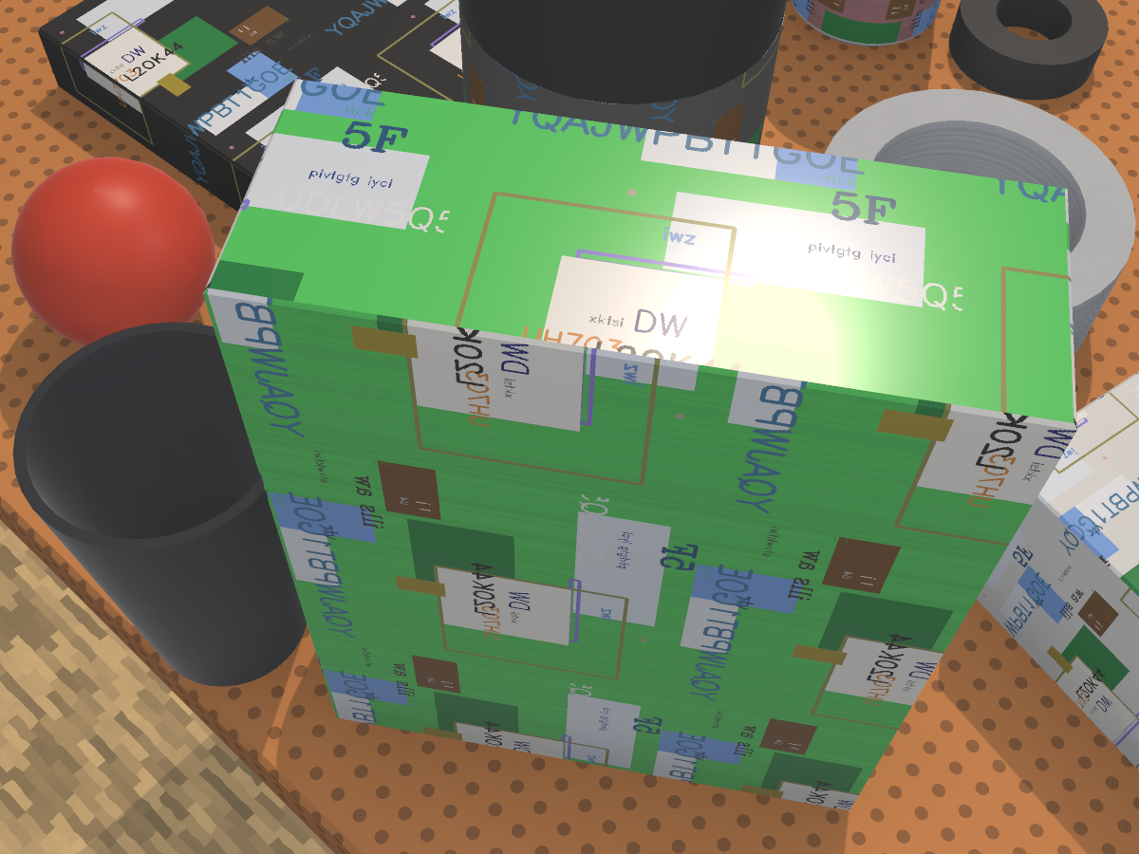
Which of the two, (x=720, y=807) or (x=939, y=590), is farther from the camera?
(x=720, y=807)

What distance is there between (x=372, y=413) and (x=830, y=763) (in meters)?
0.18

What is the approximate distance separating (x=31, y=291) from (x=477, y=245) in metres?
0.25

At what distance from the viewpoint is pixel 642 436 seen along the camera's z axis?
0.26m

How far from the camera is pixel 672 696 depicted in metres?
0.35

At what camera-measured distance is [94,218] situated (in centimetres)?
43.4

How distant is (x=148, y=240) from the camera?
440 mm

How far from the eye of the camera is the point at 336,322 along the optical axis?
0.796 feet

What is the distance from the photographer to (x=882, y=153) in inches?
19.21

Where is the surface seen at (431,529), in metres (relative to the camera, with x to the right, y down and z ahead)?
(-0.031, 0.023, 0.300)

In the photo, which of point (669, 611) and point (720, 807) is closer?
point (669, 611)

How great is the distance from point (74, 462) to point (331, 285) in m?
0.15

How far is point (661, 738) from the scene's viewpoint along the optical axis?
37.6cm

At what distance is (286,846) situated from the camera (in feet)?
4.24

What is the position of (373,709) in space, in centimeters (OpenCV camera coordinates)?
(-5.8, 8.3, 39.7)

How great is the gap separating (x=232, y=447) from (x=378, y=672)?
3.14 inches

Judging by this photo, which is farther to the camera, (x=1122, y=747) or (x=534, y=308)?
(x=1122, y=747)
